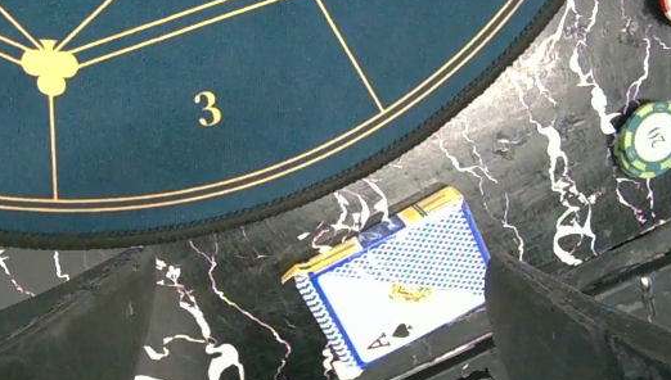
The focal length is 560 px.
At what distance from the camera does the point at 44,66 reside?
253 mm

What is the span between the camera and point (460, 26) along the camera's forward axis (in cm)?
28.2

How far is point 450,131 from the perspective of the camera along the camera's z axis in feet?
0.986

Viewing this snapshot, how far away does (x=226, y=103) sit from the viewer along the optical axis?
272mm

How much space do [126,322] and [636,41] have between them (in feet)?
0.983

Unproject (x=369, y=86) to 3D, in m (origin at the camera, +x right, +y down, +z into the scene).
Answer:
(0.017, -0.052, 0.282)

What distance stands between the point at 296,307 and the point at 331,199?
65mm

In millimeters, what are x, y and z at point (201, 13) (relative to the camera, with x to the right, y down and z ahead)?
(-63, -83, 259)

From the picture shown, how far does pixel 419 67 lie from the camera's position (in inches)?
11.16

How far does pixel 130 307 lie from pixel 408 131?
19.1 centimetres

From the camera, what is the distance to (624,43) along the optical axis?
0.305m

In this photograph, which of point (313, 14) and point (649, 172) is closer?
point (313, 14)

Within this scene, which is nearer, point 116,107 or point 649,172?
point 116,107

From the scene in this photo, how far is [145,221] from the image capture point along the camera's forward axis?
28.0cm

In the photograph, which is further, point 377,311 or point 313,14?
point 377,311

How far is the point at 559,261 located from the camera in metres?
0.334

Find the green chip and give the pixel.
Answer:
(653, 138)
